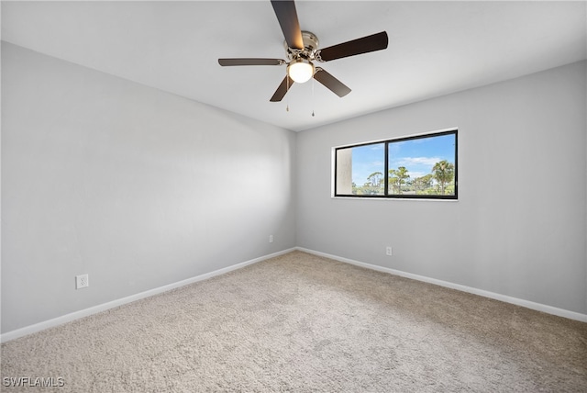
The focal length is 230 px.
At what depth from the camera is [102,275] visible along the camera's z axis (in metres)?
2.21

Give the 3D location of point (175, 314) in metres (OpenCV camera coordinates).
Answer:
(-1.12, 1.12, 2.16)

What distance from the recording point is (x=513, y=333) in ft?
6.10

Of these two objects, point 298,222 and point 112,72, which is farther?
point 298,222

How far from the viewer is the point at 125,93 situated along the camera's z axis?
235 cm

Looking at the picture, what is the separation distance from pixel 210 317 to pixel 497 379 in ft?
7.12

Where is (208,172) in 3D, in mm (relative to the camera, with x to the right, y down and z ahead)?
(-1138, -326, 3049)

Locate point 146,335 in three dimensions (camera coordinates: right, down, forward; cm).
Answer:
(-119, 112, 184)

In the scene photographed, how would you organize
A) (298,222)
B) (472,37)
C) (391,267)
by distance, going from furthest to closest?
(298,222)
(391,267)
(472,37)

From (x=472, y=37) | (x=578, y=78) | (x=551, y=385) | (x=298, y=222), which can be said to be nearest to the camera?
(x=551, y=385)

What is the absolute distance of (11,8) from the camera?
4.84 ft

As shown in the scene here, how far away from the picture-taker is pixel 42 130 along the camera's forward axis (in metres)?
1.91

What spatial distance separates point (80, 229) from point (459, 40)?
3.58m

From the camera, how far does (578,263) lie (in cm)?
206

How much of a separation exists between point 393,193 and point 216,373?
2941 millimetres

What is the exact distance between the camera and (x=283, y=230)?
13.7 ft

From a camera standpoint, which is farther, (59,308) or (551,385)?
(59,308)

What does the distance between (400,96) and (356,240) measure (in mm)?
2085

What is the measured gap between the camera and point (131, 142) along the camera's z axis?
94.3 inches

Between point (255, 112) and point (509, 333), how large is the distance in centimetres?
362

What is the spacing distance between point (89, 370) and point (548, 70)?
14.6ft

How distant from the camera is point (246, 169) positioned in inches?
139

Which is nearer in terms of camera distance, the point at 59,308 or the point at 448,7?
the point at 448,7
